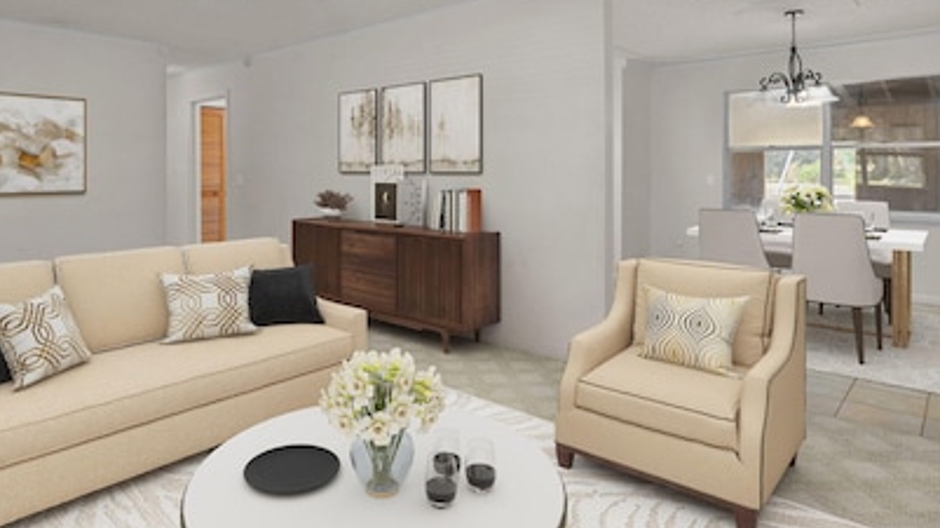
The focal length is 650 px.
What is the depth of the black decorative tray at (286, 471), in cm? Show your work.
Edges: (243, 471), (339, 471)
True size ≈ 29.1 cm
Size in the image = 339 − 243 = 96 px
Distance = focal length × true size / size in the image = 650 × 29.1 / 96 = 197.0 cm
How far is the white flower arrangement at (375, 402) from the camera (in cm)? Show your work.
Edges: (320, 396), (446, 396)
True size ≈ 36.3 cm
Size in the image = 446 − 320 = 126 px
Distance = focal length × true size / size in the image = 650 × 36.3 / 126 = 187.3 cm
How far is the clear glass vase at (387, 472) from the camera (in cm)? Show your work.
Edges: (349, 455), (414, 455)
True size ≈ 19.1 cm
Size in the image = 414 − 349 = 65 px
Distance = focal length × true size / size in the image = 650 × 19.1 / 65 = 191.0 cm
